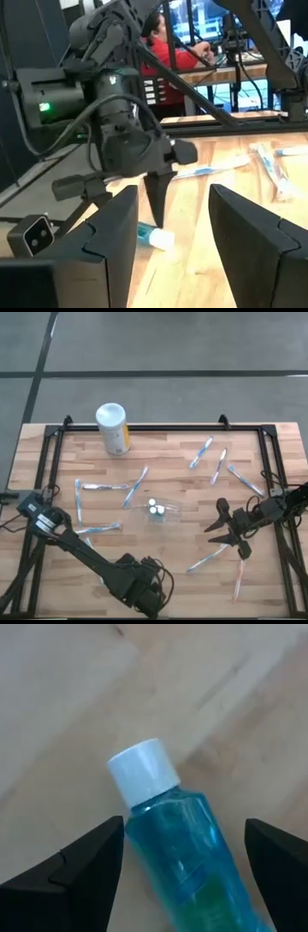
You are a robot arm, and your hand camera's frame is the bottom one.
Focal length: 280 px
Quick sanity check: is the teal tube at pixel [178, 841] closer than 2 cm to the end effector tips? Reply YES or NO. YES
